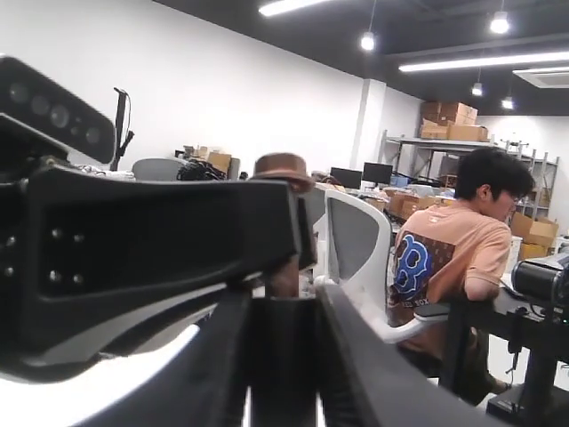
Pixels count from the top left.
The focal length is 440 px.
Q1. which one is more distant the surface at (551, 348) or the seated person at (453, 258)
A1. the seated person at (453, 258)

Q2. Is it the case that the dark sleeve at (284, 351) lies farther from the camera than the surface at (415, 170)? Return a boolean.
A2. false

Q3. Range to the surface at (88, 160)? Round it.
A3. 0.2m

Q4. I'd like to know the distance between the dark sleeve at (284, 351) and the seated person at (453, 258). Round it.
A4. 1.5m

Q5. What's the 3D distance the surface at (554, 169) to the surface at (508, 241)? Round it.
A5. 5.3m

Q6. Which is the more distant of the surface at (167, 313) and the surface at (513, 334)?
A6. the surface at (513, 334)

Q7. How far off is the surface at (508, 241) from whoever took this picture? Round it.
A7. 1.5m

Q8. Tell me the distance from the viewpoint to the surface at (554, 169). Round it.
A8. 5.9m

